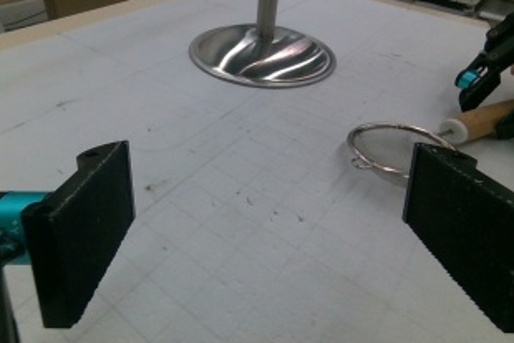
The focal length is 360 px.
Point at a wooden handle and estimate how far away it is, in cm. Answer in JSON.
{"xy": [470, 126], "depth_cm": 26.0}
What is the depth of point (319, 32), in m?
0.43
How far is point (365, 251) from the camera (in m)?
0.19
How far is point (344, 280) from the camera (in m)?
0.17
